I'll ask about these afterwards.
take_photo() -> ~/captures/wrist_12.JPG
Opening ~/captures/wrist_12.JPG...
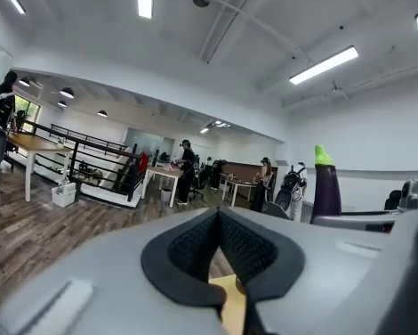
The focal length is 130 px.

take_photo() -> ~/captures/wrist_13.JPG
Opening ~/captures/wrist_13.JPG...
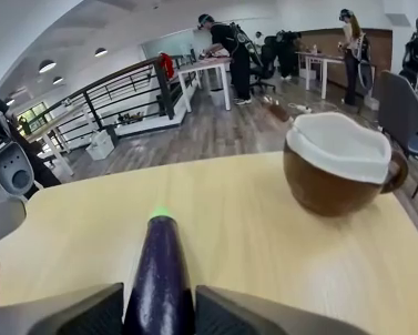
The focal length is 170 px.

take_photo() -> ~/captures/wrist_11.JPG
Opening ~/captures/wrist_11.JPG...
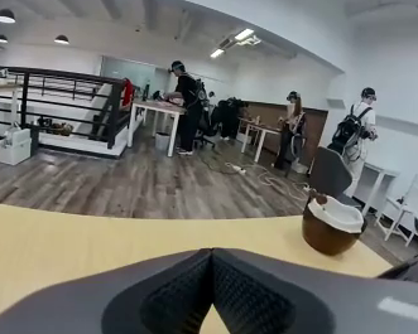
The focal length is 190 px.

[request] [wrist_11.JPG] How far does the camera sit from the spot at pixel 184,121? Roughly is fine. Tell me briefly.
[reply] It's 3.3 meters away.
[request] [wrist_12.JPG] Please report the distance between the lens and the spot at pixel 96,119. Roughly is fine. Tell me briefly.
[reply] It's roughly 5.3 meters from the lens.
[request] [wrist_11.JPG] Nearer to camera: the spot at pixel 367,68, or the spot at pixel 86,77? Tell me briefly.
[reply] That's the spot at pixel 86,77.
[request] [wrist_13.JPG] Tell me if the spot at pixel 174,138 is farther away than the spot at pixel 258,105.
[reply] no
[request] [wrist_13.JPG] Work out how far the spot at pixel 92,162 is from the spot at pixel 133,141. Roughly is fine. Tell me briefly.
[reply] approx 0.7 meters
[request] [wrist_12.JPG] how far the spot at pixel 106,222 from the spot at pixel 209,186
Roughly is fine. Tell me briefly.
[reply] I'd say 5.3 meters.
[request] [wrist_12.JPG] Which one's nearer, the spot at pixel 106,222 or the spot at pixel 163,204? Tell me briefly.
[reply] That would be the spot at pixel 106,222.
